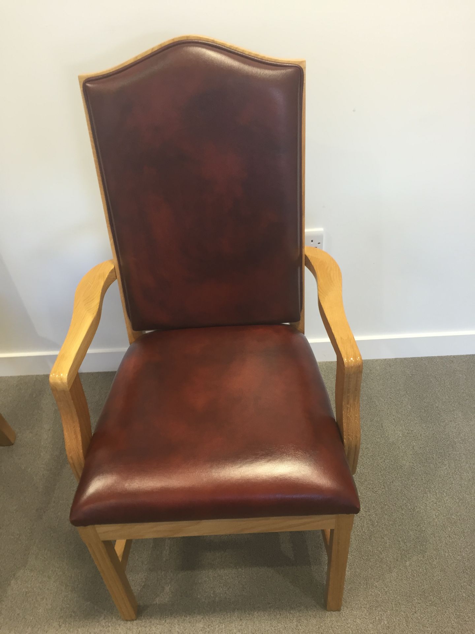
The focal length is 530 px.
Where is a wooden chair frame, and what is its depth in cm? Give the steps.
Pixel: (80, 412)
Edge pixels: (134, 617), (196, 35)
Size in the image = sqrt((196 - 134)**2 + (617 - 35)**2) = 585 px
Physical size ~ 109.8 cm
Distance = focal length * physical size / size in the image = 530 * 109.8 / 585 = 99.5 cm
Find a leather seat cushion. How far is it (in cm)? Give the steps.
Pixel: (214, 432)
Edge pixels: (88, 449), (331, 416)
Size in the image = sqrt((331 - 88)**2 + (449 - 416)**2) = 245 px
Physical size ~ 45.8 cm
Distance = focal length * physical size / size in the image = 530 * 45.8 / 245 = 99.1 cm
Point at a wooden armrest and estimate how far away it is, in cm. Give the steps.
Pixel: (341, 349)
Edge pixels: (320, 250), (355, 471)
Size in the image = sqrt((355 - 320)**2 + (471 - 250)**2) = 224 px
Physical size ~ 41.7 cm
Distance = focal length * physical size / size in the image = 530 * 41.7 / 224 = 98.7 cm
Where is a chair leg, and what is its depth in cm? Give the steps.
Pixel: (337, 560)
Edge pixels: (332, 610), (344, 515)
Size in the image = sqrt((344 - 332)**2 + (610 - 515)**2) = 96 px
Physical size ~ 18.9 cm
Distance = focal length * physical size / size in the image = 530 * 18.9 / 96 = 104.3 cm
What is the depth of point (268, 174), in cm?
110.6
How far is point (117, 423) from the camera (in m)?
1.032
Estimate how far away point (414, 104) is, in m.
1.318
